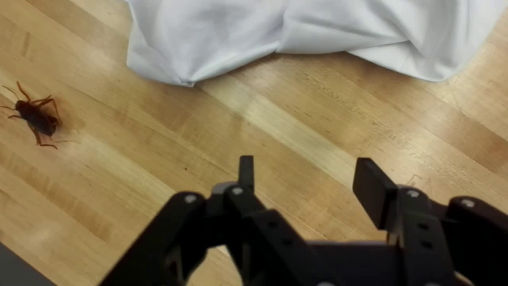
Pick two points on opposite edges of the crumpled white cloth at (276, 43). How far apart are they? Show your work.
Actual size ~ 26.8 cm
Endpoints: (128, 43), (482, 43)
Size in the image = 482 - 128 = 354 px
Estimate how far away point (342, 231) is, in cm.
27.8
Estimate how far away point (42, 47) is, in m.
0.308
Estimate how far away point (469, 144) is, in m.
0.243
